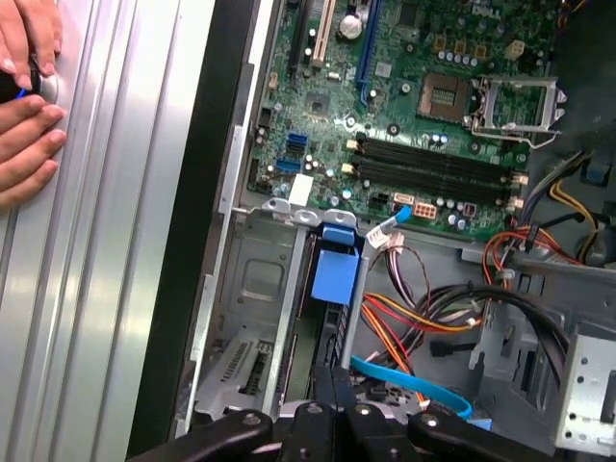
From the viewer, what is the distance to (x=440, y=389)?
0.225 metres

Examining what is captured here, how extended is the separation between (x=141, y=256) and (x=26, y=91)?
175 millimetres

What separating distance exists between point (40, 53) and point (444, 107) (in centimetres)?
36.2

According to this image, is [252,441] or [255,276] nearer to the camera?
[252,441]

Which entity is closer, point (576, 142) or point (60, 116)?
point (576, 142)

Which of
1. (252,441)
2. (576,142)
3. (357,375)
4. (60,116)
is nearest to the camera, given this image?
(252,441)

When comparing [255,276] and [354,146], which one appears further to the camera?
[255,276]

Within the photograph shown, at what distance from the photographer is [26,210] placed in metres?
0.359

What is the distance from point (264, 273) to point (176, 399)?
17.6cm

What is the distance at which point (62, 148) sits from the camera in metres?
0.359

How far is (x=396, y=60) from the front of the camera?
0.339m

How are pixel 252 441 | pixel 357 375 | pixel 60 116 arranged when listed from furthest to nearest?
pixel 60 116 > pixel 357 375 > pixel 252 441

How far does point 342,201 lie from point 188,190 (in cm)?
18.0

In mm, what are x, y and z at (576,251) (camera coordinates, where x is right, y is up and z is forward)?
(250, -15, 351)

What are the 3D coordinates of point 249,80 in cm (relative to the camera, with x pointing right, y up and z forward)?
(-2.9, 7.8, 19.0)

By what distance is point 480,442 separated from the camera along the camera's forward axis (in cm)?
9.9

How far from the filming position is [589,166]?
1.148 ft

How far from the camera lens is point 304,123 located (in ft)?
1.114

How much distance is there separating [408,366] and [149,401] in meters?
0.182

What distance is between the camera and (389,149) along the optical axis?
33.6cm

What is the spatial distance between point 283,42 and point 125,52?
152 millimetres

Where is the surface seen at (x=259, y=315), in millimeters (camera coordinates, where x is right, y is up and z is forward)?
(-46, -74, 356)

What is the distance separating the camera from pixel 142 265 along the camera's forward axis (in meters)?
0.362
